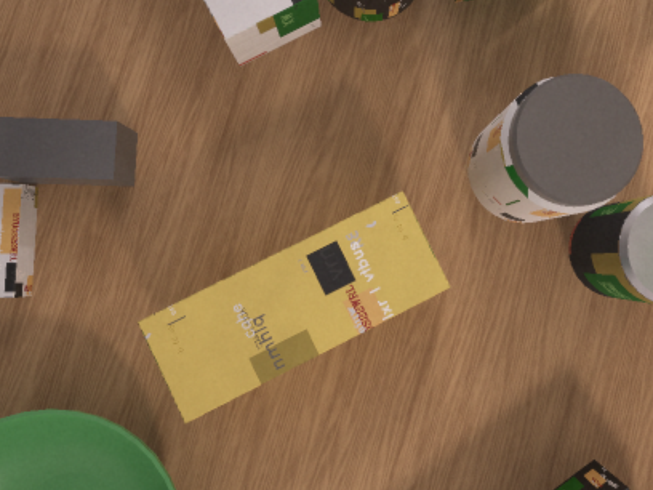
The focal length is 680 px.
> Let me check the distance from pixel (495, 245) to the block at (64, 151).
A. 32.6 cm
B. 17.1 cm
A
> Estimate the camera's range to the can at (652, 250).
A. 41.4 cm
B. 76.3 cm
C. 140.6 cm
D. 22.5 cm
A
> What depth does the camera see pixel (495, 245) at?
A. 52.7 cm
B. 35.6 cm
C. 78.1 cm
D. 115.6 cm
A
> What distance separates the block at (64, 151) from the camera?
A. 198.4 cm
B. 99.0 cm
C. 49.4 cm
C
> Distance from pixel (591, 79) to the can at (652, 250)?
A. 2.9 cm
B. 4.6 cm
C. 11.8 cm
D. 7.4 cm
C
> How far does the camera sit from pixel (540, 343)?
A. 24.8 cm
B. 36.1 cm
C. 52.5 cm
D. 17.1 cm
C
